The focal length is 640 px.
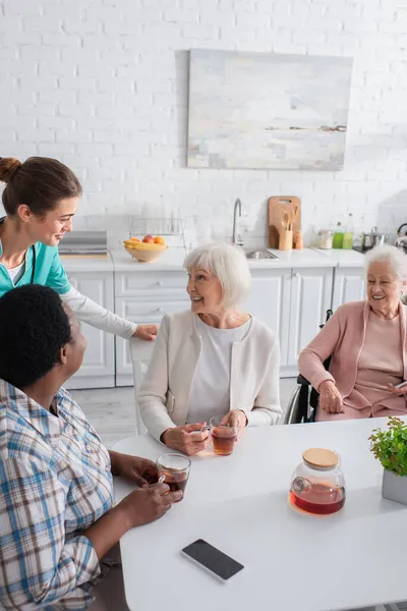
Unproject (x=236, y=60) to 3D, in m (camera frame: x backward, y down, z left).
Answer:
(-4.19, -1.59, -0.22)

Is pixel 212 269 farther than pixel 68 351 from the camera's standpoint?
Yes

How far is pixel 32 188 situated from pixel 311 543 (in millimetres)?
1455

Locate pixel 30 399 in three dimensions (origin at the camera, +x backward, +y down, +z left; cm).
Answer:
(-130, 19, 35)

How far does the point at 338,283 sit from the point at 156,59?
1.85 meters

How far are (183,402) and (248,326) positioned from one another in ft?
1.09

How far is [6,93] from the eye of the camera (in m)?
3.98

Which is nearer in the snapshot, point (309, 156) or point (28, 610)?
point (28, 610)

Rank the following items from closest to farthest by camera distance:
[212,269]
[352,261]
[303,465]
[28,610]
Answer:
[28,610] → [303,465] → [212,269] → [352,261]

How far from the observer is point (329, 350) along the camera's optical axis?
2617mm

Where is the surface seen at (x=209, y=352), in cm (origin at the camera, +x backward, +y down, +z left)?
(-211, 15, -2)

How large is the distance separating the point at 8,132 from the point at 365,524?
341cm

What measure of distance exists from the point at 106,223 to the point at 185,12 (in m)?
1.42

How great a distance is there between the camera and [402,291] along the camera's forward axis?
103 inches

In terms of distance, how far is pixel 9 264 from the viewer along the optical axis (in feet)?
7.63

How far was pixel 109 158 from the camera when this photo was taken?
420 cm

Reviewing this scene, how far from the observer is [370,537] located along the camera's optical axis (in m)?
1.44

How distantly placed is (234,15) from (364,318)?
2492 millimetres

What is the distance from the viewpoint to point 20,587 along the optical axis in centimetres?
118

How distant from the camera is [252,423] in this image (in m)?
2.01

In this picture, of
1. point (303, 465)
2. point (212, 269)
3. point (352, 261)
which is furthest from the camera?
point (352, 261)

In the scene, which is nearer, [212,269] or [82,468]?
[82,468]

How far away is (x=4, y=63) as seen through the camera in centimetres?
394
